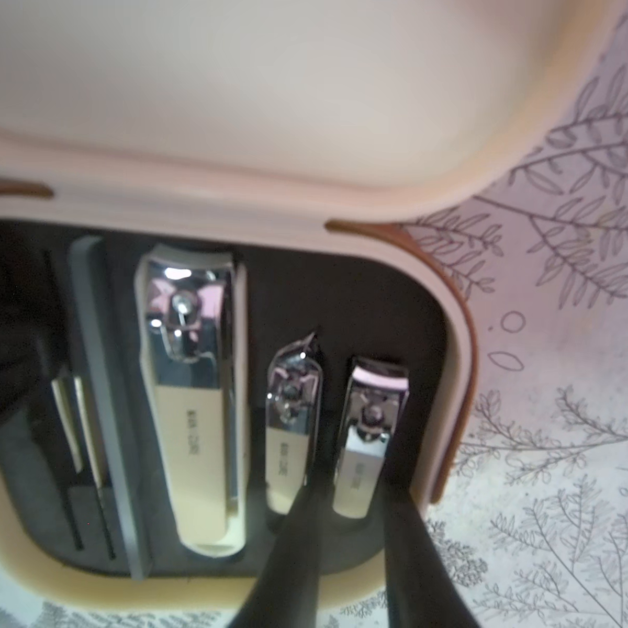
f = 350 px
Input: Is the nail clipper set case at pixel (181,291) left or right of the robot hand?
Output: left
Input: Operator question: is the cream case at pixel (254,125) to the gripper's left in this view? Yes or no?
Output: yes
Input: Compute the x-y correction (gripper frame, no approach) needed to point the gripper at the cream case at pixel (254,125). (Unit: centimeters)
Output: left: 1.9cm, then up: 8.7cm
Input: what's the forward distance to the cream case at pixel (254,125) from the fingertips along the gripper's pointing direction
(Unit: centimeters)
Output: about 1.0cm
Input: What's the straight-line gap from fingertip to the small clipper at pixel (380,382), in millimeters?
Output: about 37mm
